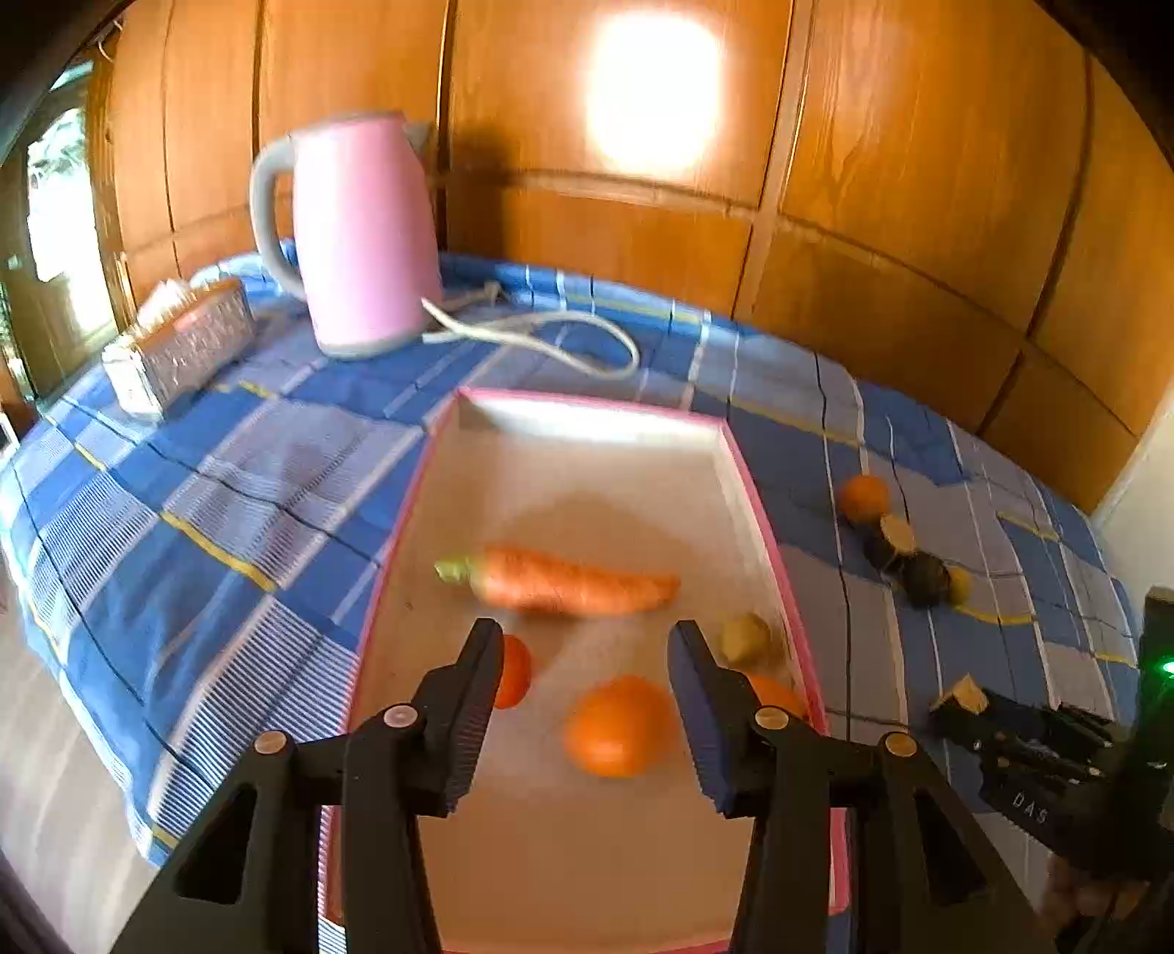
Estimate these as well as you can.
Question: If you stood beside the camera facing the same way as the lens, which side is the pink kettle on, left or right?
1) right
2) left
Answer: 2

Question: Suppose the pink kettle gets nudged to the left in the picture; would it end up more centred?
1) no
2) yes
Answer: 1

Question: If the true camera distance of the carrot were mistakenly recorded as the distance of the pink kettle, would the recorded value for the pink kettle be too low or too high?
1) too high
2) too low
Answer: 2

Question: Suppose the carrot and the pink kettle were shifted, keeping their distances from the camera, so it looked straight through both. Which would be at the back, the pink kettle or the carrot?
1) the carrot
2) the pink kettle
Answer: 2

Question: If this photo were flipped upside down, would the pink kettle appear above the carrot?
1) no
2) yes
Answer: 1

